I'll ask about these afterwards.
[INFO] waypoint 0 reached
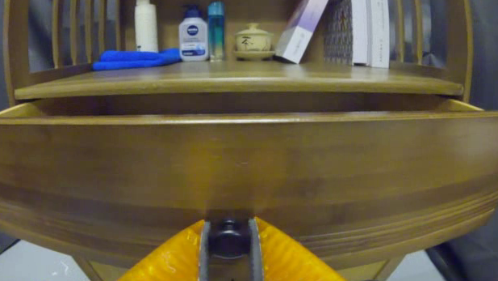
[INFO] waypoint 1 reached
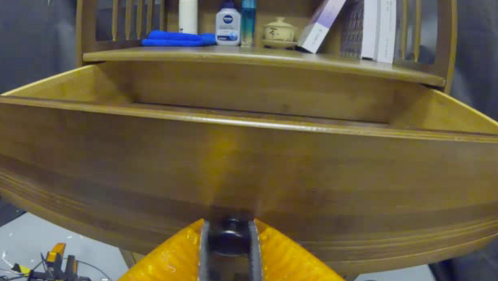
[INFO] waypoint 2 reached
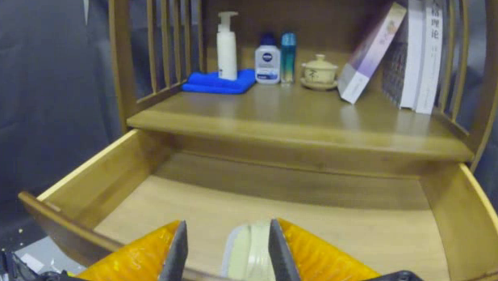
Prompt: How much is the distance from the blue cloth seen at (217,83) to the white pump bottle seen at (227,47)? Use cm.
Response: ~10.3 cm

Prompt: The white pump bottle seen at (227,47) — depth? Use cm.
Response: ~55.1 cm

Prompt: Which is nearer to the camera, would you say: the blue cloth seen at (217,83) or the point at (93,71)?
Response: The blue cloth seen at (217,83)

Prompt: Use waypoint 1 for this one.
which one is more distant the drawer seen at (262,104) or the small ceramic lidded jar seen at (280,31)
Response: The small ceramic lidded jar

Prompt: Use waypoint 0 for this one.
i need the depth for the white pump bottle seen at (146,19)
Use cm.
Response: ~42.5 cm

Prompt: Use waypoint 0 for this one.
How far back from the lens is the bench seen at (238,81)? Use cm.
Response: ~22.6 cm

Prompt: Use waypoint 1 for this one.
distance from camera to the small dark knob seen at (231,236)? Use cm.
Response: ~12.7 cm

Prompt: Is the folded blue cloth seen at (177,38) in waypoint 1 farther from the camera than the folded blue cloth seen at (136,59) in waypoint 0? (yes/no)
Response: Yes

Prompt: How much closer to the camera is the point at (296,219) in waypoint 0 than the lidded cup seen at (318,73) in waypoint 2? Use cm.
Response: 38.6 cm

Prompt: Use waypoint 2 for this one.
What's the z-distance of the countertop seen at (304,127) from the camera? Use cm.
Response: ~37.5 cm

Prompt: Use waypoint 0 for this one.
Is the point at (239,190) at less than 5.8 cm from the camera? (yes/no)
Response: No

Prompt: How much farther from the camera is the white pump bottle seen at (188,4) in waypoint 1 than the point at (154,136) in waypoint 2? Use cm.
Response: 7.2 cm

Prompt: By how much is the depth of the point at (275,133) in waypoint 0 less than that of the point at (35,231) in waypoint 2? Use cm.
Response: 71.2 cm

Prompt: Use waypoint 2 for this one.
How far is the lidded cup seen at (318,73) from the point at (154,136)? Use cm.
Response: ~36.9 cm

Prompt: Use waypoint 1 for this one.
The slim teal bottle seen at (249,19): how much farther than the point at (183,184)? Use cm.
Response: ~42.2 cm

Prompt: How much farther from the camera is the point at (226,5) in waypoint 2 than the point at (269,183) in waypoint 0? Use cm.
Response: 43.9 cm

